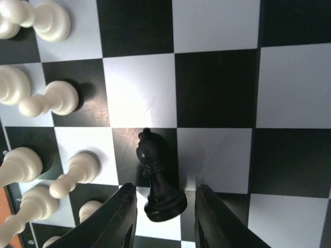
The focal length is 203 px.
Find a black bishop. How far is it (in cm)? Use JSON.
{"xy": [156, 175], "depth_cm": 9.0}
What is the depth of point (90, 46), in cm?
8.8
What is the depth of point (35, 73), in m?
0.096
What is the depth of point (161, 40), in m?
0.081
